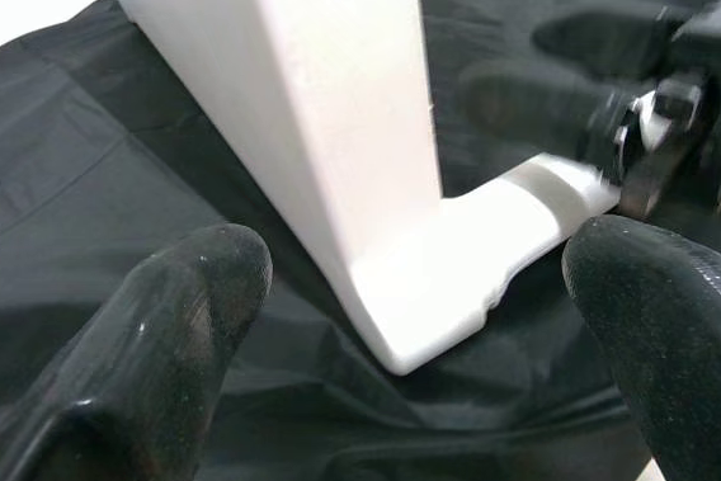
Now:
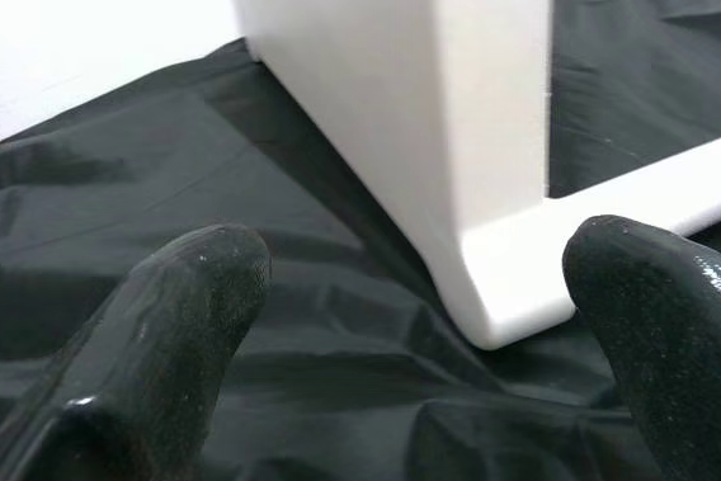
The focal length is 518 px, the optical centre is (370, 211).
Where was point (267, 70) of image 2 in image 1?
[142, 34]
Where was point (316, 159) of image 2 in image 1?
[205, 147]
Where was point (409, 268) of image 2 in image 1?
[312, 279]
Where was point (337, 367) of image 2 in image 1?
[238, 413]
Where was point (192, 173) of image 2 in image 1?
[64, 175]
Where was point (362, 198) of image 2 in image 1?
[258, 195]
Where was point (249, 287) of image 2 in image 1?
on the gripper
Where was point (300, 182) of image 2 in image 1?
[188, 178]
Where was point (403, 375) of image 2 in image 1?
[310, 414]
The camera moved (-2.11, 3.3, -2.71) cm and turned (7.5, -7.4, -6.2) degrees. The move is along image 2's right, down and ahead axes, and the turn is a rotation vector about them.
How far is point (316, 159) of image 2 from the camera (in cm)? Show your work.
Same point in image 1: (205, 147)
Lens distortion: small
With the camera's turn undone = (205, 147) rotated by (-7.5, 7.4, 6.2) degrees = (281, 203)
Shift in y = 203 − 159 = 44 px
Pixels from centre = 203 − 211 = -8 px
Depth = (focal length × move down − pixels from centre × move ahead) ÷ shift = (518 × 3.3 − (-8) × (-2.71)) ÷ 44 = (1709.4 − 21.68) ÷ 44 = 1687.72 ÷ 44 = 38.4 cm
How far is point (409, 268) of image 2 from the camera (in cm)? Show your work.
Same point in image 1: (312, 279)
Lens distortion: small
With the camera's turn undone = (312, 279) rotated by (-7.5, 7.4, 6.2) degrees = (368, 346)
Shift in y = 346 − 268 = 78 px
Pixels from centre = 346 − 211 = 135 px
Depth = (focal length × move down − pixels from centre × move ahead) ÷ shift = (518 × 3.3 − 135 × (-2.71)) ÷ 78 = (1709.4 − (-365.85)) ÷ 78 = 2075.25 ÷ 78 = 26.6 cm
